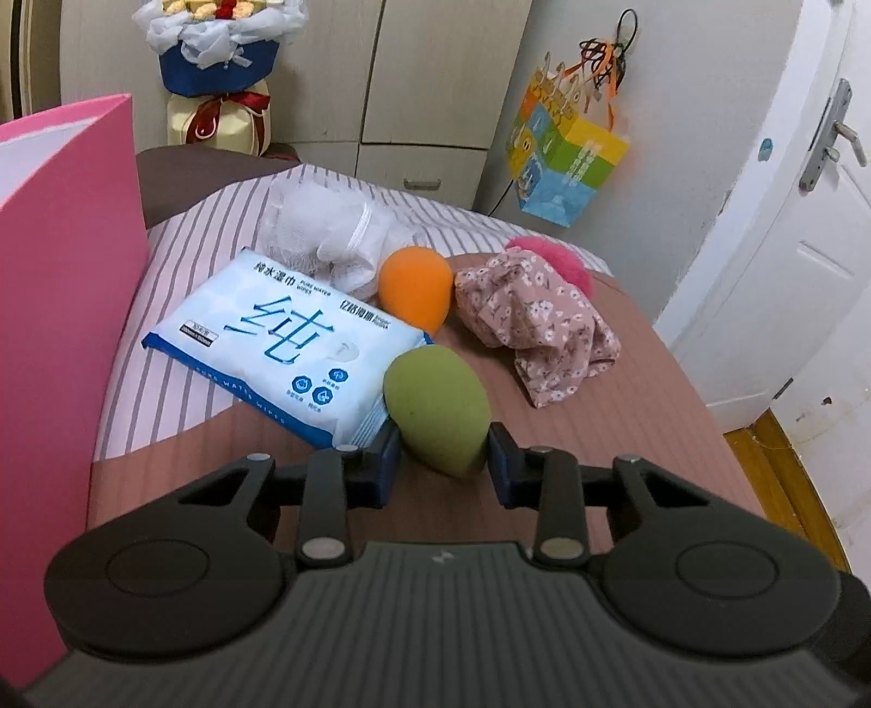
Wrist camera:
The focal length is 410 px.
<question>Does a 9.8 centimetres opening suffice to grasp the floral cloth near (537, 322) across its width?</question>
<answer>Yep</answer>
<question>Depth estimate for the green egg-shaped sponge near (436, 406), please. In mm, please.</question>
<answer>About 138 millimetres</answer>
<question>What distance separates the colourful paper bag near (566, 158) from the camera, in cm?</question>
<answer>About 56.7 centimetres</answer>
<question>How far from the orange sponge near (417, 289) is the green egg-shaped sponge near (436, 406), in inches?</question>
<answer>About 3.1 inches</answer>
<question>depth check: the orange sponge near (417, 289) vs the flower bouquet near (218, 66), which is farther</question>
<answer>The flower bouquet</answer>
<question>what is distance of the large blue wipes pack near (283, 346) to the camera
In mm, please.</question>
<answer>About 166 millimetres</answer>
